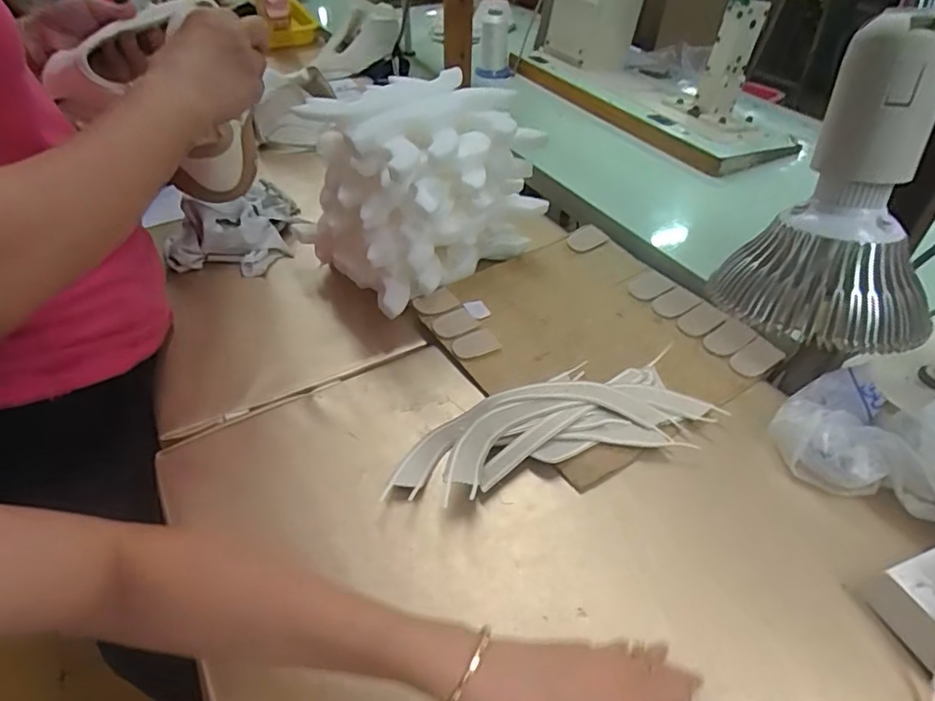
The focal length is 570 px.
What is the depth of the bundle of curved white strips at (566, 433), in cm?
50.0
